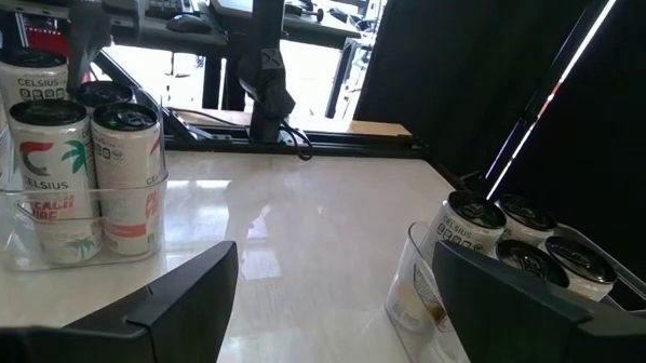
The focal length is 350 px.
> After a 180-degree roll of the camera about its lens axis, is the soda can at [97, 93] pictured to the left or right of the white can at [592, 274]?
right
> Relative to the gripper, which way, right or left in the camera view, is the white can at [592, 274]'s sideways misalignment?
right
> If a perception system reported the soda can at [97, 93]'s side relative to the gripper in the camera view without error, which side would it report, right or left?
left
